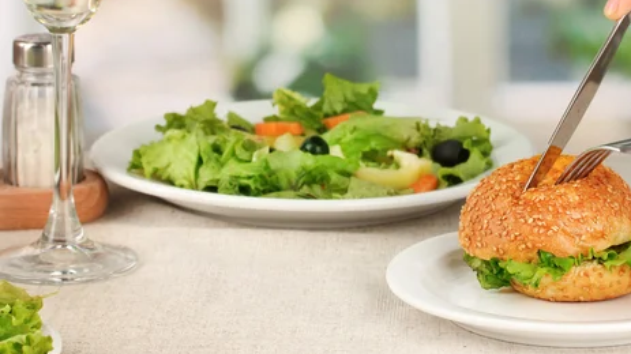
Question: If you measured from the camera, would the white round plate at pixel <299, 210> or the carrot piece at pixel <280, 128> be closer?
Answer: The white round plate

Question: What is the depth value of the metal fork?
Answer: About 35.5 inches

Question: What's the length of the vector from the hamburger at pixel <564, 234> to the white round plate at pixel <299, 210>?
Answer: About 7.1 inches

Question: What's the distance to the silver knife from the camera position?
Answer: About 35.9 inches

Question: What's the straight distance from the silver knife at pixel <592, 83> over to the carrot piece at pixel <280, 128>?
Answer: About 12.4 inches

